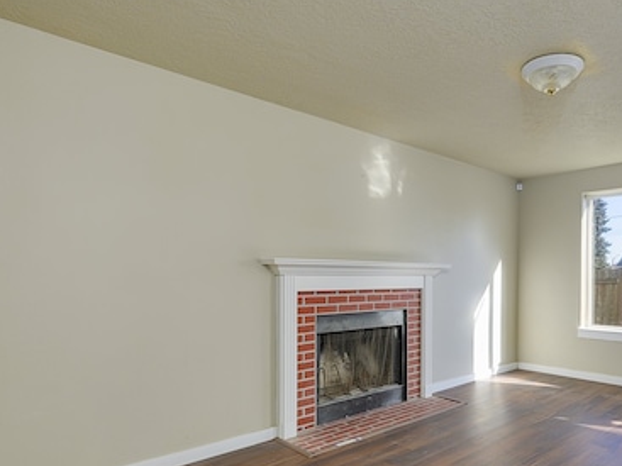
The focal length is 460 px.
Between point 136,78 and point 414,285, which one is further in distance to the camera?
point 414,285

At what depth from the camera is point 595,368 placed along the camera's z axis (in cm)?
427

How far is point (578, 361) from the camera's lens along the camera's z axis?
4425mm

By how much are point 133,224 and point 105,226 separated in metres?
0.13

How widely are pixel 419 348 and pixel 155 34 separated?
3.04 metres

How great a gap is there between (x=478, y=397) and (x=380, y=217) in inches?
74.5

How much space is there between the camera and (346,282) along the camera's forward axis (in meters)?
3.57

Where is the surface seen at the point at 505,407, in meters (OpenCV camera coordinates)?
(1.68, 1.50, 3.57)

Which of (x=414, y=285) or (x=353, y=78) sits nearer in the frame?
(x=353, y=78)

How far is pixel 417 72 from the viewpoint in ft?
8.79

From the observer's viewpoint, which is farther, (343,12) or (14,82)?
(14,82)

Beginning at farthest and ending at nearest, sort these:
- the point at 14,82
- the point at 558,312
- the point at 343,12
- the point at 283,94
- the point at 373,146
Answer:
the point at 558,312, the point at 373,146, the point at 283,94, the point at 14,82, the point at 343,12

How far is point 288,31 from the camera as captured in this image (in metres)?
2.41

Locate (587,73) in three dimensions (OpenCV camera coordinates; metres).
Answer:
(1.60, -0.93, 2.47)

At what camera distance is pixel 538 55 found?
2324mm

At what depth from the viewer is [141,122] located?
2889 mm

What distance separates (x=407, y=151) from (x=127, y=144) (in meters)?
2.32

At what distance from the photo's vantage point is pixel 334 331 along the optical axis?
3525 millimetres

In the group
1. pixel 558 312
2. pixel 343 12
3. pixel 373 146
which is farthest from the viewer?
pixel 558 312

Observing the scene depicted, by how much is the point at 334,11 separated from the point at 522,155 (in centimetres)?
275

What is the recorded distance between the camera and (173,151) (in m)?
2.97

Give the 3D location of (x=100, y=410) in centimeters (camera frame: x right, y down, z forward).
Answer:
(-108, 96, 263)

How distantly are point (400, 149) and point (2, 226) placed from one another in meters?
2.87
